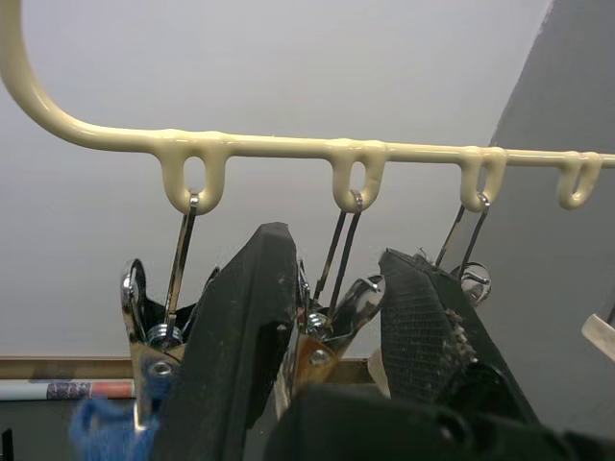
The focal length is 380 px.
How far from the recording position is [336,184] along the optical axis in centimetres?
13.5

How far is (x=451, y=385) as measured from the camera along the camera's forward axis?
0.062 metres

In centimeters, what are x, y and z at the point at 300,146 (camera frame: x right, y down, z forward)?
(-0.2, -2.9, 13.2)

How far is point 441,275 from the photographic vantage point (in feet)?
0.264

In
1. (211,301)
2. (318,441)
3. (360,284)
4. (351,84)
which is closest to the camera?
(318,441)

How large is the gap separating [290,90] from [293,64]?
0.147ft

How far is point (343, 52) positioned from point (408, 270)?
2.263 feet

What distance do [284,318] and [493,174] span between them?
108 mm

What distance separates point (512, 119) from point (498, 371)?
3.014ft

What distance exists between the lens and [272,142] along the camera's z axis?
5.12 inches

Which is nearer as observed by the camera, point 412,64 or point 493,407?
point 493,407

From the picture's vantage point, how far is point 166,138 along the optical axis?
0.327 ft

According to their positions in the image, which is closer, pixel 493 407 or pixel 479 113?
pixel 493 407

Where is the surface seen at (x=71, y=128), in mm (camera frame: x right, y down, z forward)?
(-68, -29, 108)

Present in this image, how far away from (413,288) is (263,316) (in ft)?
0.116

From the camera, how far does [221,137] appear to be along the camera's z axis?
0.116 meters

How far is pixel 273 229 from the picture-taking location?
0.093 metres

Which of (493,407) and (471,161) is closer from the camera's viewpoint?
(493,407)

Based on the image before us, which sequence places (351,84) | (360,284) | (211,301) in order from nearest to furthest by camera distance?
(211,301) < (360,284) < (351,84)

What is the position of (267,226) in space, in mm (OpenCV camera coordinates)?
(-10, -1, 95)

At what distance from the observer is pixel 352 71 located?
71.0 cm

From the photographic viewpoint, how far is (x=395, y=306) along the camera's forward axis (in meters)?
0.086
